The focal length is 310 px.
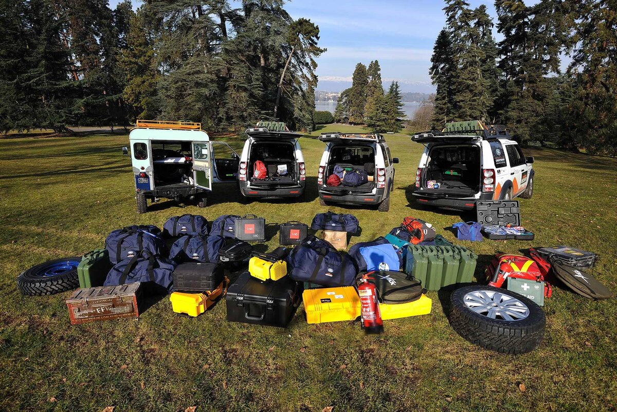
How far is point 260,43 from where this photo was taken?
2583 cm

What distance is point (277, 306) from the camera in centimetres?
356

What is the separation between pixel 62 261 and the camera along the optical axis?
462 centimetres

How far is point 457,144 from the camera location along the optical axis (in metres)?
7.13

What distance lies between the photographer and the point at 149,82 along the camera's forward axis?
3638cm

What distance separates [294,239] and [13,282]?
4.26 m

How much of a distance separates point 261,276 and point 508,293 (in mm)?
2973

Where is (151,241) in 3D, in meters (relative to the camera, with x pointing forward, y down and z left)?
(4.56, 0.53, 2.32)

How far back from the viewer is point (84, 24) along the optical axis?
39781 millimetres

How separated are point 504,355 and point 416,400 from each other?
1.18 meters

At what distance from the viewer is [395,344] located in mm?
3314

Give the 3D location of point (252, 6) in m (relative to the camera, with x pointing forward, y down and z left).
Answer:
(25.38, -16.43, 4.61)

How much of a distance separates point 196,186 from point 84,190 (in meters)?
4.95

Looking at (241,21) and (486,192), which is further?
(241,21)

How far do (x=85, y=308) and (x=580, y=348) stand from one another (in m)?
5.46

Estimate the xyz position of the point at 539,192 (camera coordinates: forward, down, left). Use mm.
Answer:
(10711, -466, -8037)

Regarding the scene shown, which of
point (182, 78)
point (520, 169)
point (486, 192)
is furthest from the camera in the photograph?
point (182, 78)

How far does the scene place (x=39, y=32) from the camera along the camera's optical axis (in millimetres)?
29547

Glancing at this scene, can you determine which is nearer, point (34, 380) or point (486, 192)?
point (34, 380)

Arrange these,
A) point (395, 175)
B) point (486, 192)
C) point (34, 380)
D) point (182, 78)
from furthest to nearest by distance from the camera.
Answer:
point (182, 78)
point (395, 175)
point (486, 192)
point (34, 380)

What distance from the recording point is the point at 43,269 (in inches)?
175

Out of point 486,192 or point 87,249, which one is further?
point 486,192

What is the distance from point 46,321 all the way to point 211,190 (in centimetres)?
465
